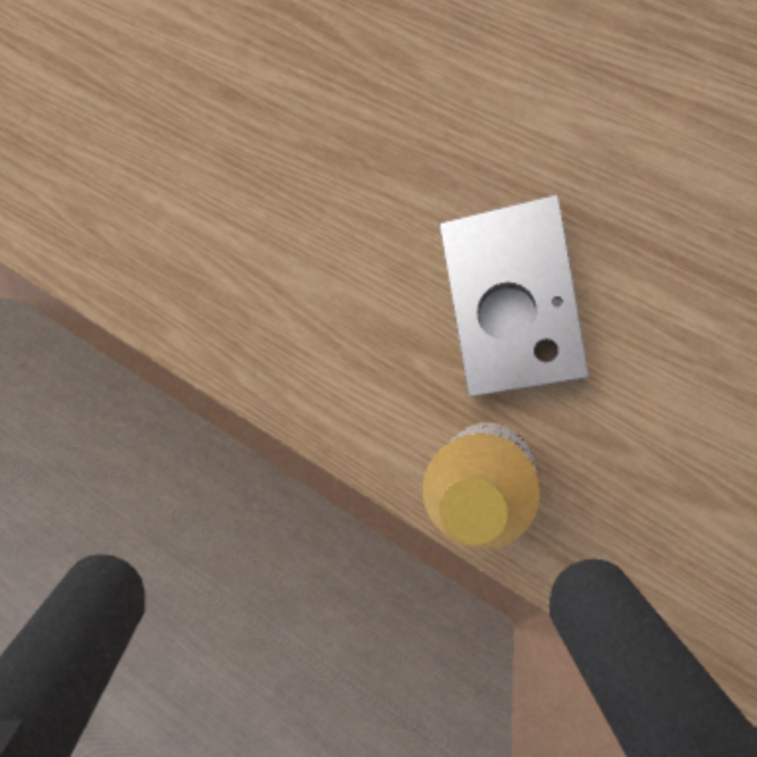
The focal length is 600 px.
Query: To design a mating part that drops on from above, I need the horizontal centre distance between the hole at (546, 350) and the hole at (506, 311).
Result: 4 cm.
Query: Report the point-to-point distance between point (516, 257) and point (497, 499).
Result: 18 cm.
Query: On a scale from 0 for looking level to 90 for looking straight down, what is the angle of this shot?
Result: 77°.
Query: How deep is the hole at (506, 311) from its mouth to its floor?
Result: 3 cm.
